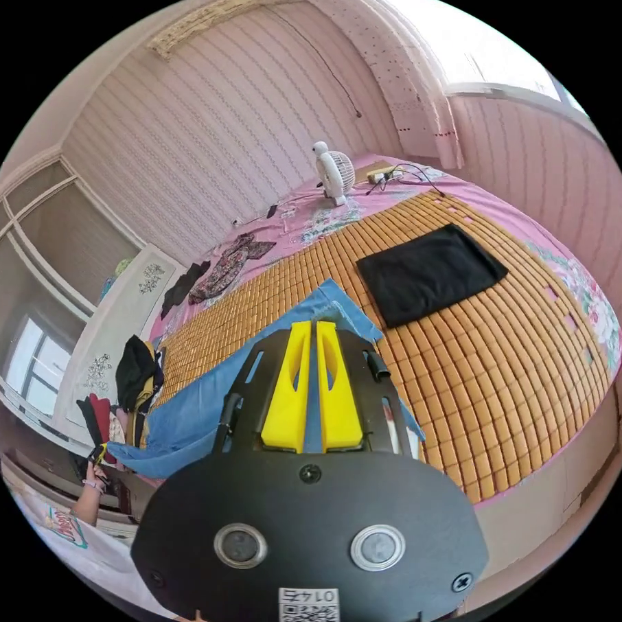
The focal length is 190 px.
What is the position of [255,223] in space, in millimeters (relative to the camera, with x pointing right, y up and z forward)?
(-422, 665, 1350)

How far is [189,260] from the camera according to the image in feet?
5.84

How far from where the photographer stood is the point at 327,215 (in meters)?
0.82

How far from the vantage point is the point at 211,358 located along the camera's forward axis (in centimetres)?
63.5

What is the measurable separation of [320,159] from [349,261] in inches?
22.21

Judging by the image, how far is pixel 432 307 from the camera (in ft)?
1.08

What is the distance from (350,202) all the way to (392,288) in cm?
60.6

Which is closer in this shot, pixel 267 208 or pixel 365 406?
pixel 365 406

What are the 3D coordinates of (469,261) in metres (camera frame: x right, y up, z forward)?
(0.354, 0.115, 0.340)

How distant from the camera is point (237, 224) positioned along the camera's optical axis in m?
1.61

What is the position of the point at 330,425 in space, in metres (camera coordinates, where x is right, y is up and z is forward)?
(0.007, -0.039, 0.059)

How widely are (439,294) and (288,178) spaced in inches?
62.10

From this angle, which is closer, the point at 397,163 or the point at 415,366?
the point at 415,366

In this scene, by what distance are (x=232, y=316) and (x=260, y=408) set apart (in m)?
0.71

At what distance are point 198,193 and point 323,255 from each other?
1497mm

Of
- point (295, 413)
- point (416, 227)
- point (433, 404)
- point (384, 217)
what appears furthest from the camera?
point (384, 217)

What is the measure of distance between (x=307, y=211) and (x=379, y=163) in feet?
1.95

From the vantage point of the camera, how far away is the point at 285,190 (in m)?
1.48

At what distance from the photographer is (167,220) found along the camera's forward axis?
143.5 cm

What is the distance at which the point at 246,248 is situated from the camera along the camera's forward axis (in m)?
1.05

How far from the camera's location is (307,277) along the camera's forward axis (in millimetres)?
615

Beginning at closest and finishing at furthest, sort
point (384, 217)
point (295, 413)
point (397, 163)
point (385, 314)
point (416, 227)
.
point (295, 413) → point (385, 314) → point (416, 227) → point (384, 217) → point (397, 163)

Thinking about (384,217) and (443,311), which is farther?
(384,217)
